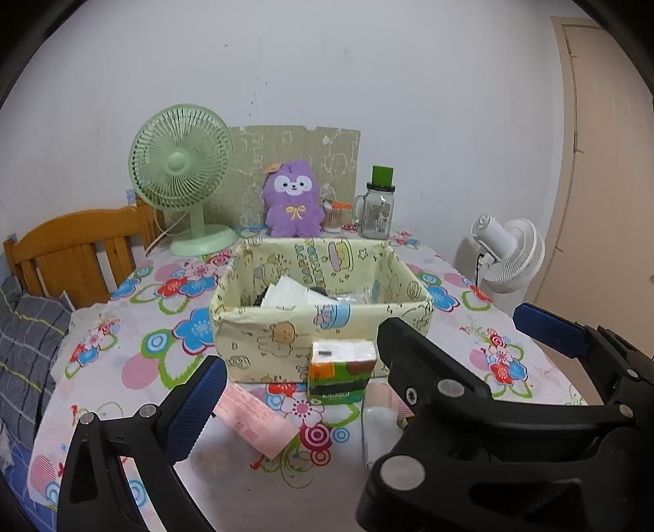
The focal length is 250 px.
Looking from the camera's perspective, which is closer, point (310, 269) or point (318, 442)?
point (318, 442)

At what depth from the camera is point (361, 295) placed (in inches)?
14.00

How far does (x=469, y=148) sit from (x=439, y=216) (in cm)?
27.8

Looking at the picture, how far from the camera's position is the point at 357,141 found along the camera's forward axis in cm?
61.5

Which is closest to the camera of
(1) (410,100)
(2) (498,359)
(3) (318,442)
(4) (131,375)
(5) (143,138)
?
(3) (318,442)

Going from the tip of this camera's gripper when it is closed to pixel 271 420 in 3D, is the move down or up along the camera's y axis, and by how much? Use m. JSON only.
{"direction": "down", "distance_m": 0.082}

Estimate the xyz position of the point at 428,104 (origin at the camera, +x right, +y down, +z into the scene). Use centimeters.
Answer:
(30.3, -55.6, 57.7)

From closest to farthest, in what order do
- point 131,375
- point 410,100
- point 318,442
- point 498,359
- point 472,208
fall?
point 318,442 → point 131,375 → point 498,359 → point 410,100 → point 472,208

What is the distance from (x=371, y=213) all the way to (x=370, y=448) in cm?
52.8

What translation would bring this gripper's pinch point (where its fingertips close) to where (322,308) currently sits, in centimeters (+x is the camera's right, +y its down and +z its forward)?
(-0.5, -1.7, 6.1)

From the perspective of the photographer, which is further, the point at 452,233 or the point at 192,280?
the point at 452,233

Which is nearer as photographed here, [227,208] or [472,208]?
[227,208]

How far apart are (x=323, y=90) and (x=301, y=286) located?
0.581 metres

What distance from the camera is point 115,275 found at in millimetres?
591

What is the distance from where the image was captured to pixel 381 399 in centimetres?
21.5

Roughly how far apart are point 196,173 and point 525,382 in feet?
2.026

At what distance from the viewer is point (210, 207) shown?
2.022ft

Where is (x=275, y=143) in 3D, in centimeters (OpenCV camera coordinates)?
(-14.2, -37.3, 57.4)

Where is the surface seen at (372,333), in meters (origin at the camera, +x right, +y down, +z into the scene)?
(0.036, 0.040, 0.208)

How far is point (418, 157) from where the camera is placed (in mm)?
667

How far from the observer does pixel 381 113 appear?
0.579 meters

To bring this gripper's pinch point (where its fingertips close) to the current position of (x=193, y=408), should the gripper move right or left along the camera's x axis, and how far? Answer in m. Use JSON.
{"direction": "left", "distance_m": 0.050}

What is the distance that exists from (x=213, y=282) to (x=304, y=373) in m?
0.263

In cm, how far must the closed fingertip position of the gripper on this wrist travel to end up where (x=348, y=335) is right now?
7.7

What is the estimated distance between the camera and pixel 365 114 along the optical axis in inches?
22.65

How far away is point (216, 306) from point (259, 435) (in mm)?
112

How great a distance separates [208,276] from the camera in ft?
1.373
